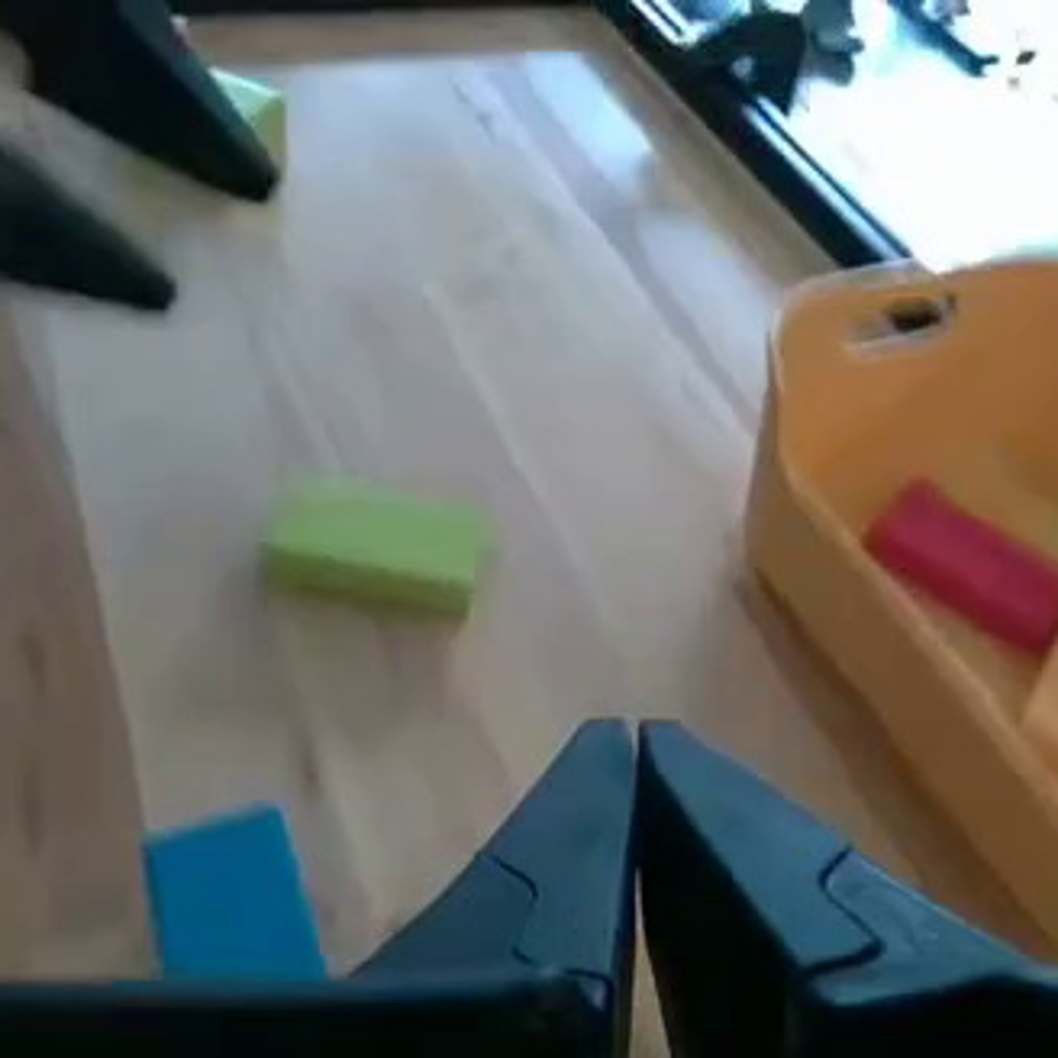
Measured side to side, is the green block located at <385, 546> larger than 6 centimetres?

No.

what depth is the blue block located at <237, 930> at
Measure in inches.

8 inches.

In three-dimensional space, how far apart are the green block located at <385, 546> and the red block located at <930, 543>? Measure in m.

0.17 metres.

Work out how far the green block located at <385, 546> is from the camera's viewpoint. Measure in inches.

12 inches.

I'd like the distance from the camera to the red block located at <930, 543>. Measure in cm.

33 centimetres.

